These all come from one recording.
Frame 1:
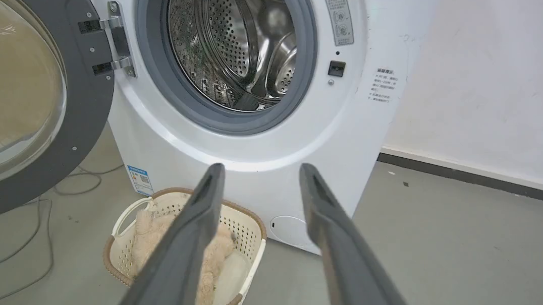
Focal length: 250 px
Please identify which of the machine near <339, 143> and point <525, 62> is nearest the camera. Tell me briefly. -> Closer: the machine near <339, 143>
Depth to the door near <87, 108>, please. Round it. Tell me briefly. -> About 45 cm.
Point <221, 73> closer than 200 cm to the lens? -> yes
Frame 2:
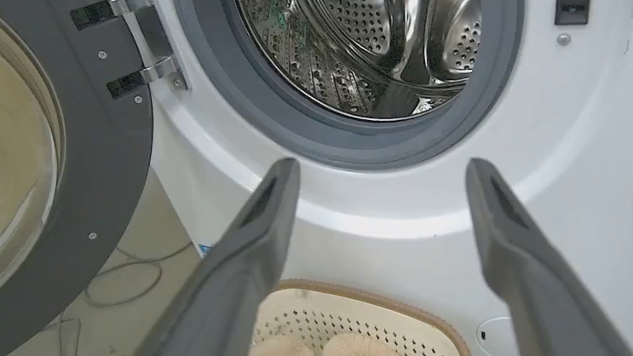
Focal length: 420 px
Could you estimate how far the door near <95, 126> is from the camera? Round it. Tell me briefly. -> About 45 cm from the camera.
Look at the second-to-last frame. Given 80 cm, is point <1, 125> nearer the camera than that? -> yes
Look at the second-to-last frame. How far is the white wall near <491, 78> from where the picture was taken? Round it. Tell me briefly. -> 74 cm.
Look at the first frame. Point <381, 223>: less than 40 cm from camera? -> no
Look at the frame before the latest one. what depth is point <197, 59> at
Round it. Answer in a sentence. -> That's 76 cm.
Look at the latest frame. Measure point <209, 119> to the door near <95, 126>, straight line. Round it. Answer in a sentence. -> My estimate is 12 cm.
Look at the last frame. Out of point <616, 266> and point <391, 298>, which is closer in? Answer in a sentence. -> Point <616, 266> is closer to the camera.
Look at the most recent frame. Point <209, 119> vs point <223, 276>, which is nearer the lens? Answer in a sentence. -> The nearer one is point <223, 276>.
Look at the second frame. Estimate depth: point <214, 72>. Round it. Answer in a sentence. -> The depth is 47 cm.
